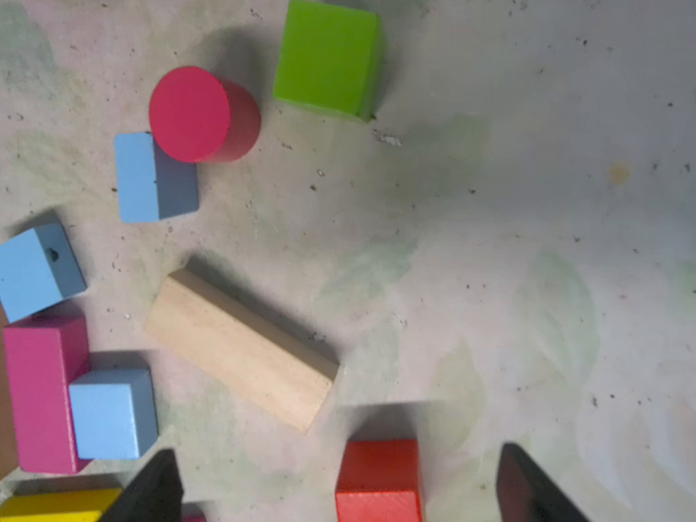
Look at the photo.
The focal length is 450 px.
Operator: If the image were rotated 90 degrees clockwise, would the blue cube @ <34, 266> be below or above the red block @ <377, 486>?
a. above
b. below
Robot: a.
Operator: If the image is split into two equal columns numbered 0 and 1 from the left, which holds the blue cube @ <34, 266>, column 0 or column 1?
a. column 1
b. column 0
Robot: b.
